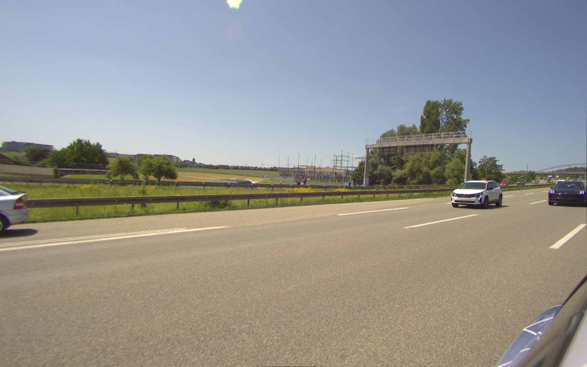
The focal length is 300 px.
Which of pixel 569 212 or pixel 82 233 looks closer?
pixel 82 233

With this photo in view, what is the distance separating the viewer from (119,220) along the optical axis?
1167 cm

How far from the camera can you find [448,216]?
43.1 feet

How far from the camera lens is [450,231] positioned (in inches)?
361

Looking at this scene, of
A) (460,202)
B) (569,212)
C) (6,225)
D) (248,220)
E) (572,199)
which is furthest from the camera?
(572,199)

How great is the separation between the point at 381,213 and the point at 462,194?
6902mm

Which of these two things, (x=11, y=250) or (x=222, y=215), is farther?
(x=222, y=215)

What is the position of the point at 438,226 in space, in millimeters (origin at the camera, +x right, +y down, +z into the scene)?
(4961, 1497, 10120)

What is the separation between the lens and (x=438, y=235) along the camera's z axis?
8.53 m

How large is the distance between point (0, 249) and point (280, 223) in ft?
24.1

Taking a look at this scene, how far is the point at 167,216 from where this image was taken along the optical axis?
12.7 meters

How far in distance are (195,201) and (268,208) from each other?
13.0 feet

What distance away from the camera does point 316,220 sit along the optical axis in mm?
11763

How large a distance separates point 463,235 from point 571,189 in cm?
1775

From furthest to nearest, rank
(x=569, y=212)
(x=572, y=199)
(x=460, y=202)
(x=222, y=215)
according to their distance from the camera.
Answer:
(x=572, y=199)
(x=460, y=202)
(x=569, y=212)
(x=222, y=215)

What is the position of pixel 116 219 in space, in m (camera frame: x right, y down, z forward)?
(-6.76, 1.47, 11.83)

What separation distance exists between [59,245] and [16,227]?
229 centimetres

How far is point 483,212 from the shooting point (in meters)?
14.8

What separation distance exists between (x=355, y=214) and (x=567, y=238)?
283 inches

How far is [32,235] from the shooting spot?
27.6 feet

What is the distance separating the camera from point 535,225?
34.6 ft

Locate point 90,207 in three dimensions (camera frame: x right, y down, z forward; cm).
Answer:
(-861, 116, 1311)

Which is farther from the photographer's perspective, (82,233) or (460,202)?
(460,202)
